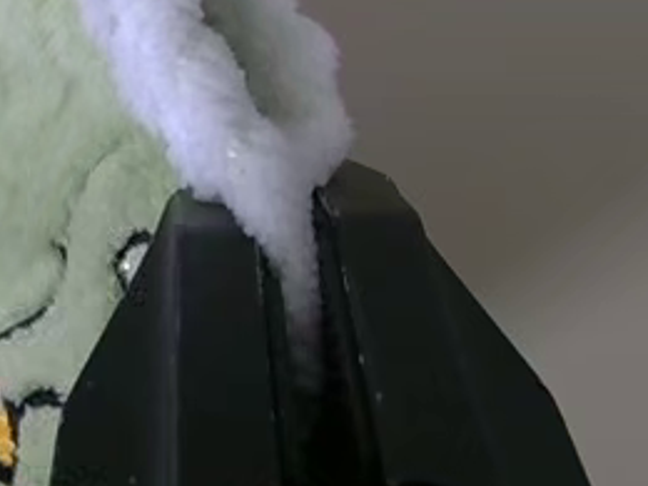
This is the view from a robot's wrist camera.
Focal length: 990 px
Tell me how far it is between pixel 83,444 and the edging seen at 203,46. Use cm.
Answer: 3.8 centimeters
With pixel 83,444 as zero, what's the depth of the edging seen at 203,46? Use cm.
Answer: 2.1 centimeters
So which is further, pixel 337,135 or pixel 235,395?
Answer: pixel 337,135
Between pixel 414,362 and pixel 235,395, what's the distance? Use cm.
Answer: 1.3 centimeters
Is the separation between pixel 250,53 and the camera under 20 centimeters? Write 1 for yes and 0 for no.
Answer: 1
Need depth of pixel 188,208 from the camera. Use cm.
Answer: 7.9 centimeters
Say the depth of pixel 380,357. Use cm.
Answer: 7.0 centimeters
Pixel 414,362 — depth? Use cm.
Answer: 7.0 centimeters
